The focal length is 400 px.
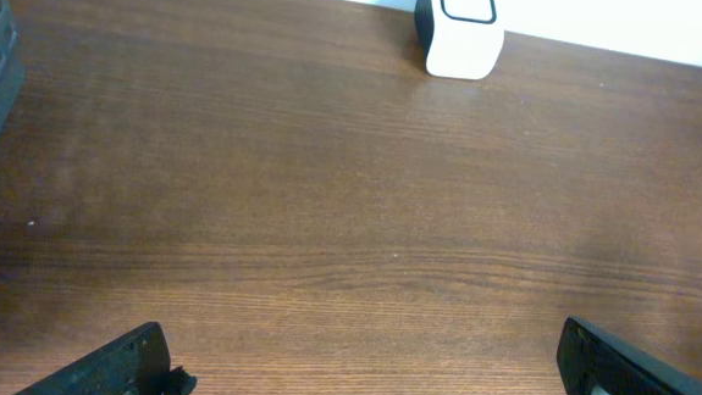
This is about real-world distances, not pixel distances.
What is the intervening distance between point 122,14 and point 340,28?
0.808 ft

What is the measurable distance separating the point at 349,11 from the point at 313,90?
17.6cm

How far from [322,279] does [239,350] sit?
0.08 meters

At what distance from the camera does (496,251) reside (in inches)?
14.01

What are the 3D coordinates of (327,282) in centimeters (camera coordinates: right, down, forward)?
(-1.8, 6.6, 31.0)

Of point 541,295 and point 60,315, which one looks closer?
point 60,315

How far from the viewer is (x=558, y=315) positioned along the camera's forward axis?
33.1 centimetres

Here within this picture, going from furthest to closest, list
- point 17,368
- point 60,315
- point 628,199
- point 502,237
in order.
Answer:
point 628,199, point 502,237, point 60,315, point 17,368

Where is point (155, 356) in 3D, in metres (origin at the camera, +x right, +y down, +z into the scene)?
(-0.045, 0.037, 0.092)

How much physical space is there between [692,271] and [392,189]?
323 millimetres

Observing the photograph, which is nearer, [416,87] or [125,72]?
[125,72]

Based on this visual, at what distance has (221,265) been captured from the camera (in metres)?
0.30

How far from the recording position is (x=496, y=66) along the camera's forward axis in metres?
0.53

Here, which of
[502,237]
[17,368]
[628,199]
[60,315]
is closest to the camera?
[17,368]

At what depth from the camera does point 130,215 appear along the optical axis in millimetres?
311

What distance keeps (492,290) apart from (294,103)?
0.27 metres

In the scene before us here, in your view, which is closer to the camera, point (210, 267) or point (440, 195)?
point (210, 267)

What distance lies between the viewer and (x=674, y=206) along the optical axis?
439 mm

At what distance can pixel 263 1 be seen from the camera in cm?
50.9

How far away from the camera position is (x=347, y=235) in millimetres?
337

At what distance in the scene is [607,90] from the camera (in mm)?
553

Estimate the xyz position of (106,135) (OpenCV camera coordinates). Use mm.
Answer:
(-211, -53, 349)

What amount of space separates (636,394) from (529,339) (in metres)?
0.28
